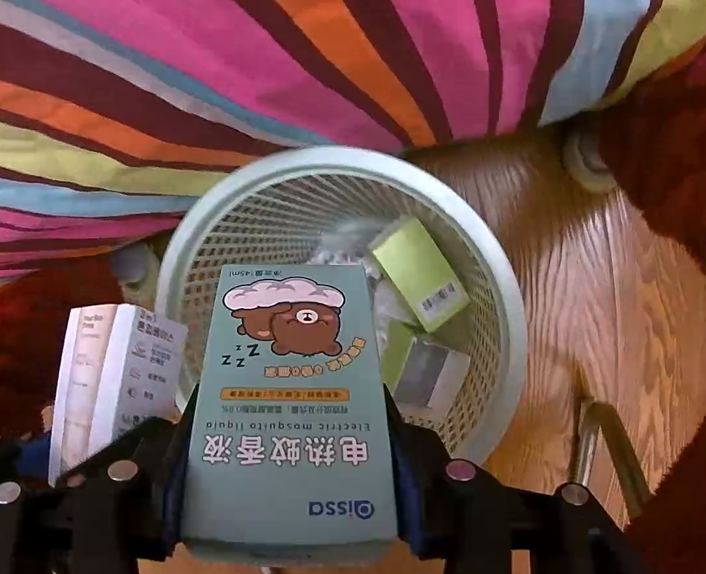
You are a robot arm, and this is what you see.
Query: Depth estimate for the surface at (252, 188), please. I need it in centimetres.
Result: Looks like 24.0 cm.
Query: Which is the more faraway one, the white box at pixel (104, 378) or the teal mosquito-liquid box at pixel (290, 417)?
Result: The white box, I'd say.
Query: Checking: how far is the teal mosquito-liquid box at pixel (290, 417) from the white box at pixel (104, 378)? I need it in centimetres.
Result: My estimate is 8.5 cm.
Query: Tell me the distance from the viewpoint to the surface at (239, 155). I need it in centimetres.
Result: Roughly 20.5 cm.
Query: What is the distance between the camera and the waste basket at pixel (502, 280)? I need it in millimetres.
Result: Around 207 mm.
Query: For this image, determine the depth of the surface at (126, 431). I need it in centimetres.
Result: 12.1 cm, roughly.
